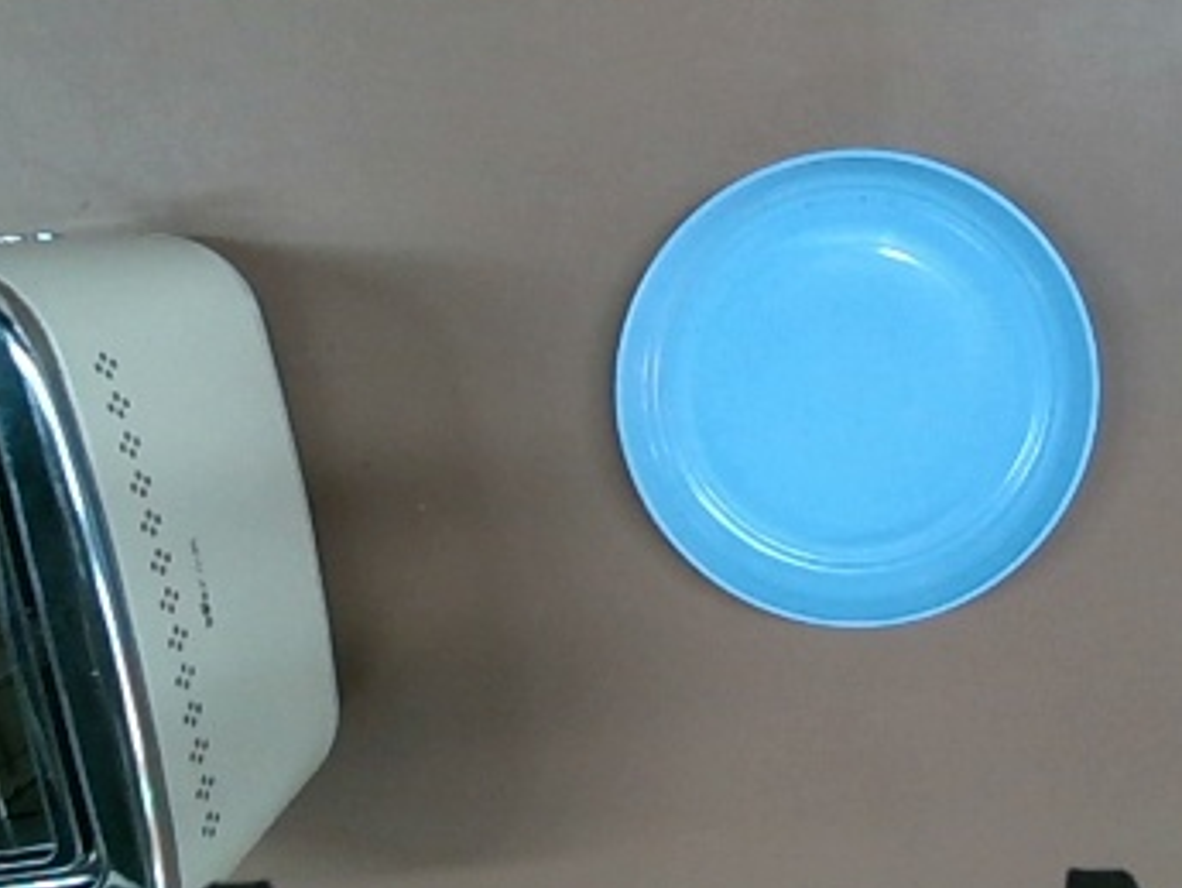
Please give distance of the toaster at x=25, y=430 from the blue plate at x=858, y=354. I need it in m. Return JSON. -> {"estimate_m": 0.309}
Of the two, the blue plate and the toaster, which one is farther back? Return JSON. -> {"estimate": "blue plate"}
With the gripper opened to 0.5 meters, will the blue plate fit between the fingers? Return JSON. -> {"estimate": true}
